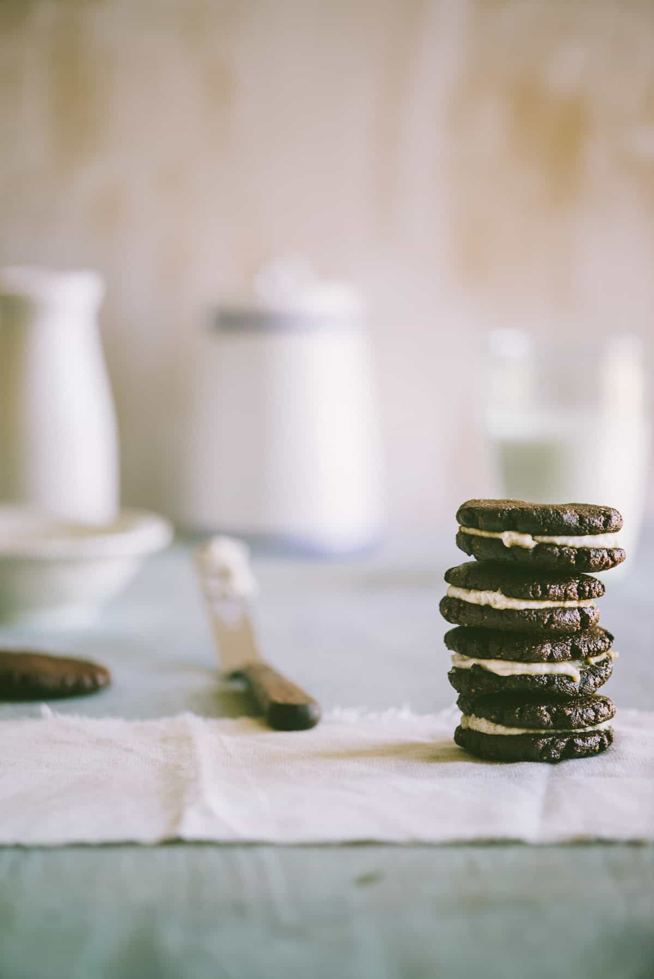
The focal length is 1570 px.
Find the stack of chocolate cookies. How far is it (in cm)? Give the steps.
Location: (531, 629)
Endpoints: (531, 760), (532, 503)
Size in pixels = √((532 − 531)² + (760 − 503)²) = 257 px
Physical size ≈ 9.1 cm
Distance = focal length × physical size / size in pixels = 1570 × 9.1 / 257 = 55.6 cm
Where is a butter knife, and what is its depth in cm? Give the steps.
Location: (240, 635)
Endpoints: (205, 545), (291, 729)
Size in pixels = √((291 − 205)² + (729 − 545)²) = 203 px
Physical size ≈ 9.2 cm
Distance = focal length × physical size / size in pixels = 1570 × 9.2 / 203 = 71.2 cm
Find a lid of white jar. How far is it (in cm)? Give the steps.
Location: (291, 301)
Endpoints: (219, 305), (362, 298)
Size in pixels = √((362 − 219)² + (305 − 298)²) = 143 px
Physical size ≈ 8.6 cm
Distance = focal length × physical size / size in pixels = 1570 × 8.6 / 143 = 94.4 cm
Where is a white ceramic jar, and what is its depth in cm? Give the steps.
Location: (285, 421)
Endpoints: (288, 544), (291, 276)
Size in pixels = √((291 − 288)² + (544 − 276)²) = 268 px
Physical size ≈ 16.2 cm
Distance = focal length × physical size / size in pixels = 1570 × 16.2 / 268 = 94.9 cm
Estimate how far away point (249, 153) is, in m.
1.038
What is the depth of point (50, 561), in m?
0.734
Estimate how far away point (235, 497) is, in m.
0.957
